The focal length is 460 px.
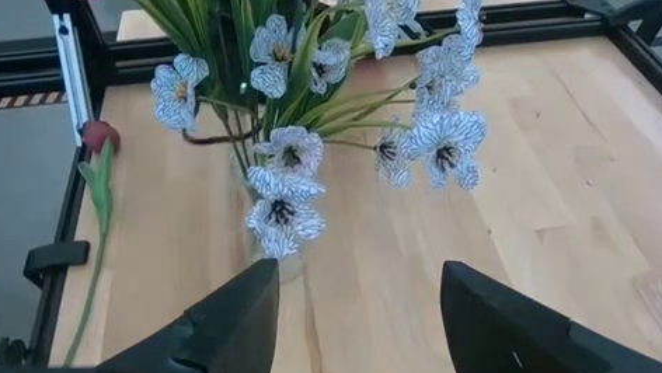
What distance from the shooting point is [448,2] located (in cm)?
71.4

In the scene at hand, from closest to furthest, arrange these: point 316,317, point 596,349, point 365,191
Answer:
1. point 596,349
2. point 316,317
3. point 365,191

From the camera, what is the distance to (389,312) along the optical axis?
409mm

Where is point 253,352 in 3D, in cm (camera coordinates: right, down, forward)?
(-1.4, 2.9, 7.7)

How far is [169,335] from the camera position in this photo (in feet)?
0.21

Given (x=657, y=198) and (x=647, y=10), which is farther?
(x=647, y=10)

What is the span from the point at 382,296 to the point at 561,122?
33.3 cm

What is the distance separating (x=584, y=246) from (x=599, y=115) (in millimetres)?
209

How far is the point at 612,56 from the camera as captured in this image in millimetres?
652

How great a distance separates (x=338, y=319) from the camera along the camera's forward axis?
1.325ft

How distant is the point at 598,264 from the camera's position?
0.44 metres

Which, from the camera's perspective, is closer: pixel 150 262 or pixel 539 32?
pixel 150 262

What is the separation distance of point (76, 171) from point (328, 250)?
0.31m

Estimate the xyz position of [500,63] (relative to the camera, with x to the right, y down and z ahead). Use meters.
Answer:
(0.235, -0.171, 0.641)

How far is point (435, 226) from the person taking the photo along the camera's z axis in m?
0.47

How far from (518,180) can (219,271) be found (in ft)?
1.10

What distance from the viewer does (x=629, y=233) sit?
46.4 centimetres
